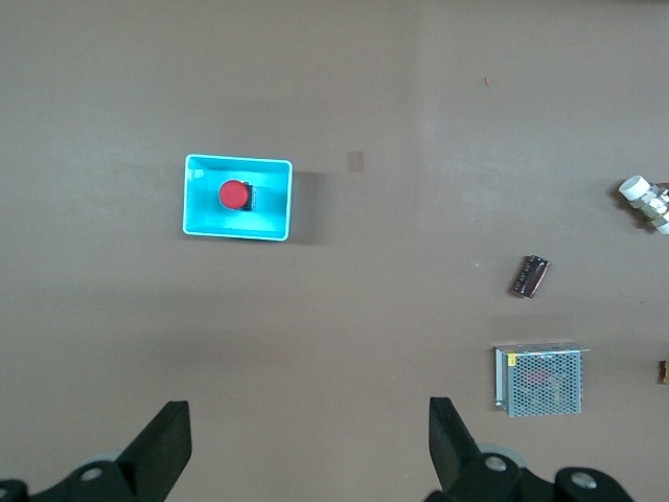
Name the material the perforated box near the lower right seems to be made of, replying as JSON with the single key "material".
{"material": "metal"}
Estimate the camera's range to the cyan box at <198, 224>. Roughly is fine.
23 inches.
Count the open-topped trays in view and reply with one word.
One
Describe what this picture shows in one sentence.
A plain greyish-brown surface holds a bright blue tray with a red-topped object inside, a perforated box, a small dark cylindrical part and a white-capped fitting, with black gripper parts visible along the bottom edge.
